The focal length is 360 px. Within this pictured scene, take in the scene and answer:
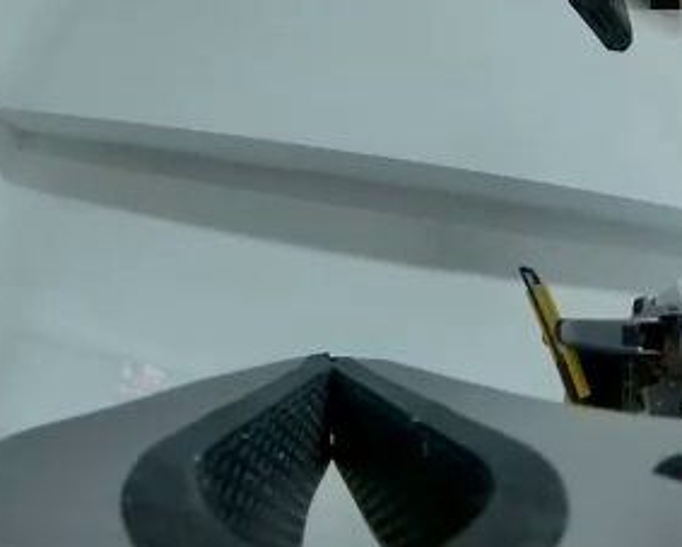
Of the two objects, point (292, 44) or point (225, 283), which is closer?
point (292, 44)

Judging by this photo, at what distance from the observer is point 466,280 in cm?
70.2

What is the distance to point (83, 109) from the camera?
0.592 m

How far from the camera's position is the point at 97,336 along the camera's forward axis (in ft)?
2.391

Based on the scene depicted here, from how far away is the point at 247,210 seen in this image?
738mm

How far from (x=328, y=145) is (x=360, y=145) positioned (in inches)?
2.09

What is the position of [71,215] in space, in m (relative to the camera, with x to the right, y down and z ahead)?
(-0.644, -0.108, 0.744)

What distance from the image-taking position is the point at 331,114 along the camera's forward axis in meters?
0.585

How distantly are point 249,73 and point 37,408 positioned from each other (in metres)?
0.907

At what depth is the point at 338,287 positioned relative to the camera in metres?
0.720

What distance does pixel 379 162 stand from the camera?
0.596 metres

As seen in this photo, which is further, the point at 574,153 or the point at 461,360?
the point at 461,360

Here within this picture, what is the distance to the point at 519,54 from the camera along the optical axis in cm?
58.2

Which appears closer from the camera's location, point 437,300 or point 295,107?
point 295,107

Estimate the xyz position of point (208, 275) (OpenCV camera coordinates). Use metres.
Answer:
(-0.271, 0.012, 0.733)

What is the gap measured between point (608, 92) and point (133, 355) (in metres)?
1.116

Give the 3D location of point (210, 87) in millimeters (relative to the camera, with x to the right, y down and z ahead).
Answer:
(-247, -338, 592)

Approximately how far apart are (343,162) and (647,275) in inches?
27.45

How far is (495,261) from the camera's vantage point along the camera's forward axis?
0.701 meters

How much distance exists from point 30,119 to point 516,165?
1.046m

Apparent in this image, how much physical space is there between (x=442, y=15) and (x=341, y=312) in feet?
2.060
